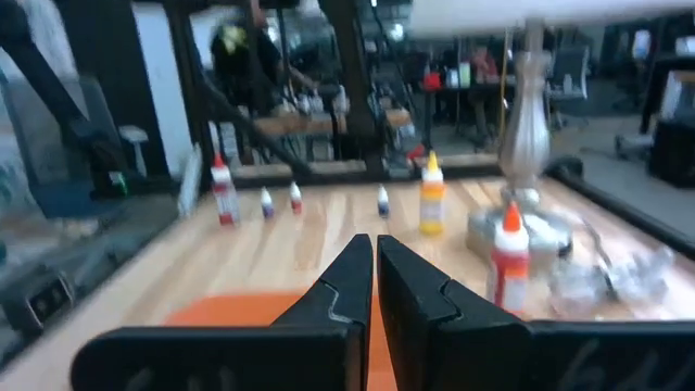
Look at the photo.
### What's the range from the camera to the spot at pixel column 307, row 180? I need it in inches. Leave out the unit.
30.6

### Pick the nearer of the spot at pixel column 184, row 311 and the spot at pixel column 479, row 109.
spot at pixel column 184, row 311

### Next, the distance between the spot at pixel column 151, row 254 and the spot at pixel column 307, row 180. I need it in inches. Leave out the unit.
13.7

### Estimate the distance between the camera and the spot at pixel column 411, row 232. I need it in inches. Leave out the unit.
21.2

### Tell me by how much the spot at pixel column 677, row 96 is farther from the camera than the spot at pixel column 194, row 103. I need it in inches. Leave out the unit.
95.8

### Work out how far the spot at pixel column 479, row 109 is from the spot at pixel column 411, row 232. I need it in inches. Leave out the unit.
136.9

### What is the Euclidean distance between the spot at pixel column 677, row 96 and the spot at pixel column 194, row 103? I need it in inches. Leave out the unit.
162.8

### Give me the depth of the spot at pixel column 151, row 254. I need it in inches. Leave out the unit.
20.6

